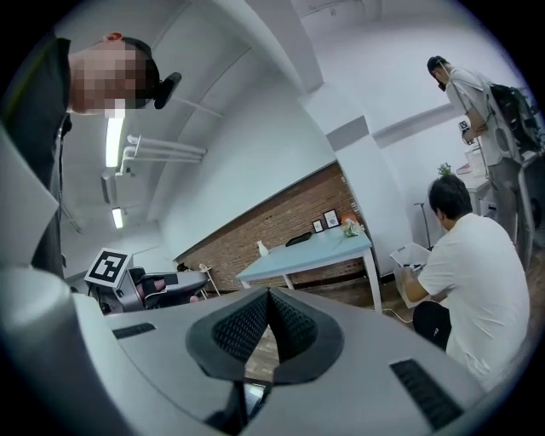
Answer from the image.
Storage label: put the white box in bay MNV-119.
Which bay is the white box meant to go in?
MNV-119
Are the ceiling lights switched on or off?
The ceiling lights are switched on.
Camera-to-surface at (x=195, y=196) range?
Roughly 2.43 meters.
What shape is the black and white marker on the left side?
square
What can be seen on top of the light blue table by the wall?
a white vase, a dark object, two frames, a plant
When you look at this photo, can you tell me which of the two, the surface at (x=374, y=171) or the surface at (x=278, y=106), is positioned farther away from the camera that took it?
The surface at (x=278, y=106).
